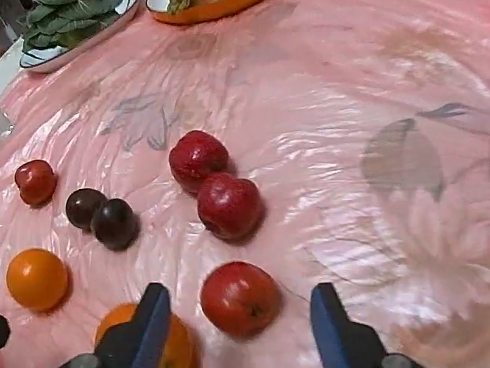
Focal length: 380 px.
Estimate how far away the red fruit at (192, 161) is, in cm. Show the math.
True size: about 3.2 cm
Edge pixels: (174, 177), (219, 141)
Apparent size = sqrt((219 - 174)^2 + (177 - 141)^2) = 58 px
Depth = focal length * true size / apparent size = 380 * 3.2 / 58 = 21.0 cm
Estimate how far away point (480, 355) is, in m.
0.119
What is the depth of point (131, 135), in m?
0.264
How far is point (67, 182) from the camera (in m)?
0.257
